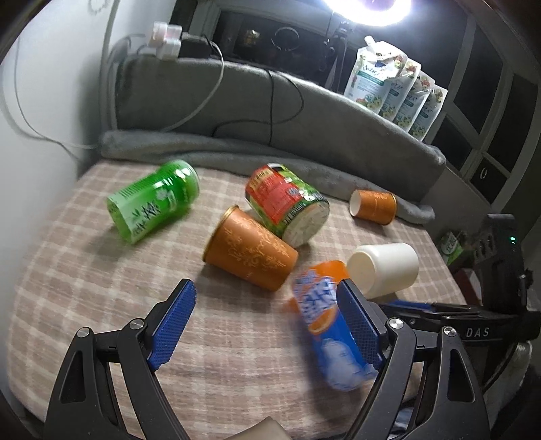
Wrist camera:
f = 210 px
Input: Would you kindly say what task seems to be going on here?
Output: A gripper seems to be picking up one of the cylindrical objects scattered on the table.
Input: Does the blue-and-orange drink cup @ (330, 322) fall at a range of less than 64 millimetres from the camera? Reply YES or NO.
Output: NO
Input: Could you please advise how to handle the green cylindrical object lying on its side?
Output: Grip it gently around its sides and keep it steady, as it could roll.
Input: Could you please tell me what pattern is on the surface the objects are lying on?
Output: A checked pattern
